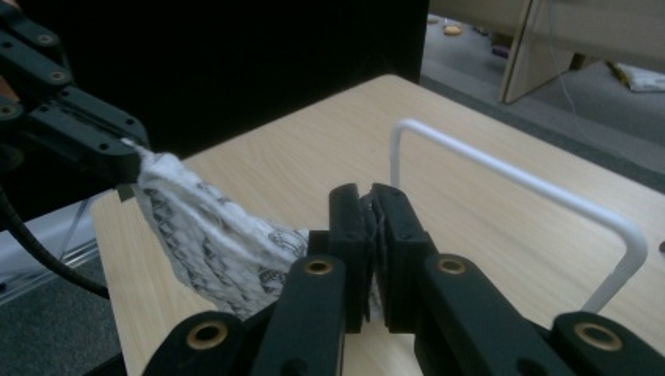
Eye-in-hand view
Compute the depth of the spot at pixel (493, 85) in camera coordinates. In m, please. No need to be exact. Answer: 1.83 metres, roughly.
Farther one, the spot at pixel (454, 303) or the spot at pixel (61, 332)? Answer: The spot at pixel (61, 332), by depth.
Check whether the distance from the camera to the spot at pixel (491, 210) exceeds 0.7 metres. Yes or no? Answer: no
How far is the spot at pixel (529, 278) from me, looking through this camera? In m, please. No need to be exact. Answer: The spot at pixel (529, 278) sits about 0.35 metres away.
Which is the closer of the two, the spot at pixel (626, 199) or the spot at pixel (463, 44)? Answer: Closer: the spot at pixel (626, 199)
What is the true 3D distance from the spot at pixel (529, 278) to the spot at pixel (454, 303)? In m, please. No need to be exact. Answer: 0.35 metres or so.
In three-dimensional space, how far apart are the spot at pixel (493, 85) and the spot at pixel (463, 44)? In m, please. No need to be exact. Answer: About 0.56 metres apart.
